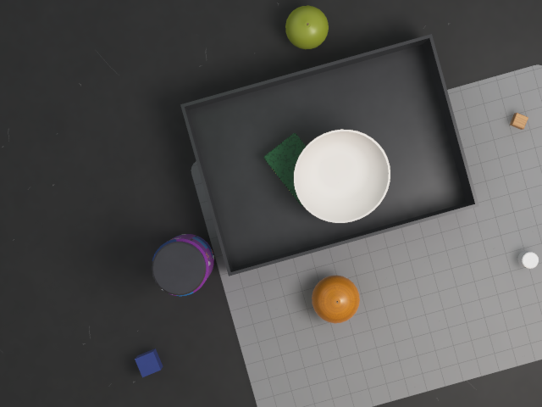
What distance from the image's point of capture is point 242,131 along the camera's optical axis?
1.57 m

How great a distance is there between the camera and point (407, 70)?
157.1 centimetres

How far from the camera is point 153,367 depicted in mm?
1556

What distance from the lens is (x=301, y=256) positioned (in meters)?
1.58

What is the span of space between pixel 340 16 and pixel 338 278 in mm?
399

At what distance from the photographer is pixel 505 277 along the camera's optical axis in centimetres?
158.1

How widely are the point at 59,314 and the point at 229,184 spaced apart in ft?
1.08

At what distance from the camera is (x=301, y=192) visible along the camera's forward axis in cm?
152.0

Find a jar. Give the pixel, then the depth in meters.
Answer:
(182, 264), 1.430 meters

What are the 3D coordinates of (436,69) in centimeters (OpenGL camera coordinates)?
(24.3, 19.7, -151.2)

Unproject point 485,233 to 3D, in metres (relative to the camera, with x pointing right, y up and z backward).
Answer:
(0.329, -0.046, -1.579)

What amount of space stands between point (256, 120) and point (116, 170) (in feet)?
0.75

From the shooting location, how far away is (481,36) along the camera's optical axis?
1.57 meters

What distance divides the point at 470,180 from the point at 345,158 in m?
0.19

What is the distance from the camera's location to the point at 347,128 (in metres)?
1.57

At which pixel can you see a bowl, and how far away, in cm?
(341,175), 154.4 cm

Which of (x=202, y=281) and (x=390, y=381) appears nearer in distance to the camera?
(x=202, y=281)

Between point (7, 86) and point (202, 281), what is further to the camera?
point (7, 86)
